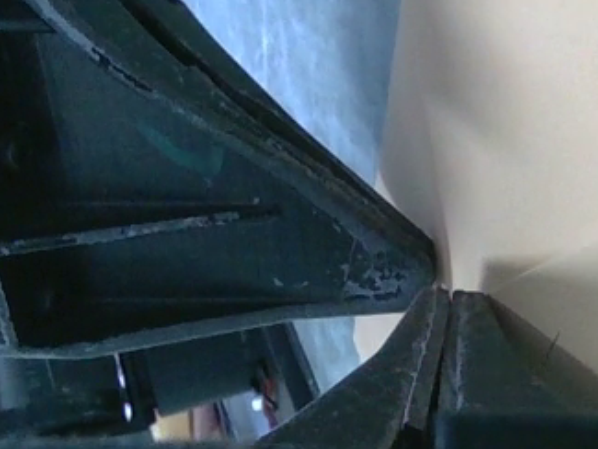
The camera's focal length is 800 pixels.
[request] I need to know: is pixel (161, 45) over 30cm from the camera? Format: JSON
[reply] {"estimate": false}
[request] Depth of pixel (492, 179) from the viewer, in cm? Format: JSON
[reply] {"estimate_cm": 13.2}
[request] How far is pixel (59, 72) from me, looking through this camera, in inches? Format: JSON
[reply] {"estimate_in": 6.0}
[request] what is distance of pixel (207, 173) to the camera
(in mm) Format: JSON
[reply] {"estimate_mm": 159}
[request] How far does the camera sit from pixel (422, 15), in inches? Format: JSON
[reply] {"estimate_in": 5.8}
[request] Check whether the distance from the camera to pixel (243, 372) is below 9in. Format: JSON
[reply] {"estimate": false}
